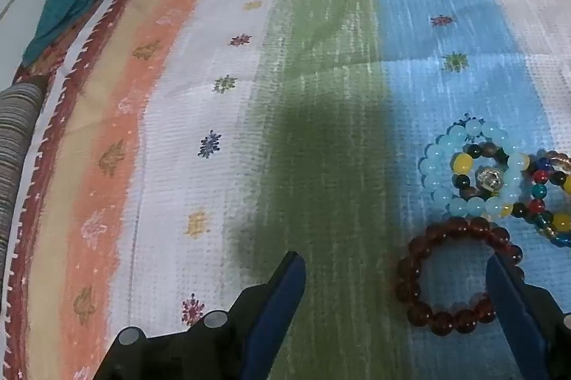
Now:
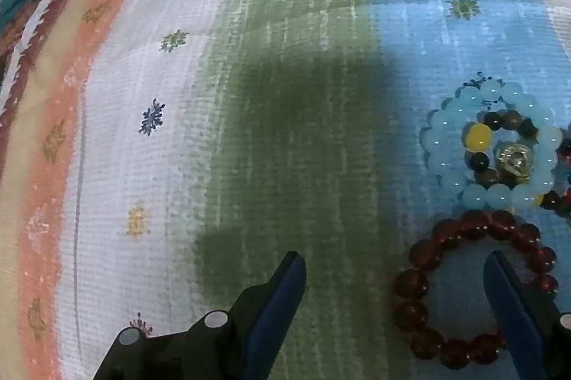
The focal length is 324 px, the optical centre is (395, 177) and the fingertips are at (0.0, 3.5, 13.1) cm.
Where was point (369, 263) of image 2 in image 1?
[378, 253]
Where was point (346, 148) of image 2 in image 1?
[364, 172]
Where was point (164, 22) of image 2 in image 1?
[215, 68]
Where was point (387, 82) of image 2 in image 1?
[395, 124]
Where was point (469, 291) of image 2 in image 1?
[454, 276]
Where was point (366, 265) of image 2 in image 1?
[376, 254]
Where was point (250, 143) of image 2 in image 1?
[292, 167]
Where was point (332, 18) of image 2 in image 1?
[352, 72]
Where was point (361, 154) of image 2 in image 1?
[374, 176]
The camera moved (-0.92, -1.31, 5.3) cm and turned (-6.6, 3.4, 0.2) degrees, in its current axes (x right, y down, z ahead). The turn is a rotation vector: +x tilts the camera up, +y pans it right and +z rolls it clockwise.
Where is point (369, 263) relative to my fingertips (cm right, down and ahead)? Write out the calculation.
Match in image 1: (378, 253)
Lens distortion: small
Corrected for the turn = (378, 253) rotated by (6.6, -3.4, -0.2) degrees = (359, 215)
Disparity in y = 215 - 263 = -48 px
Pixels from centre = 215 - 177 = 38 px
Depth = (focal length · move down - pixels from centre · move ahead) / disparity = (324 · (-1.31) - 38 · 5.3) / (-48) = (-424.44 - 201.4) / (-48) = -625.84 / (-48) = 13.0 cm
Right of the camera ≈ -1.1 cm
Down from the camera ≈ 3.6 cm
Offset = (right, down, depth) - fingertips = (-1.1, 3.6, 13.0) - (0.0, 3.5, 13.1) = (-1.1, 0.1, -0.1) cm
If I closed now, would that point be between the fingertips? yes
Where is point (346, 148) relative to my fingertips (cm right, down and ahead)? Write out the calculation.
Match in image 1: (364, 172)
Lens distortion: small
Corrected for the turn = (364, 172) rotated by (6.6, -3.4, -0.2) degrees = (344, 134)
Disparity in y = 134 - 148 = -14 px
Pixels from centre = 134 - 177 = -43 px
Depth = (focal length · move down - pixels from centre · move ahead) / disparity = (324 · (-1.31) - (-43) · 5.3) / (-14) = (-424.44 - (-227.9)) / (-14) = -196.54 / (-14) = 14.0 cm
Right of the camera = (x - centre x) · depth / focal length = (346 - 395) · 14.0 / 324 = -2.1 cm
Down from the camera = (y - centre y) · depth / focal length = (148 - 177) · 14.0 / 324 = -1.3 cm
Offset = (right, down, depth) - fingertips = (-2.1, -1.3, 14.0) - (0.0, 3.5, 13.1) = (-2.1, -4.8, 0.9) cm
If I closed now, would that point be between the fingertips? no
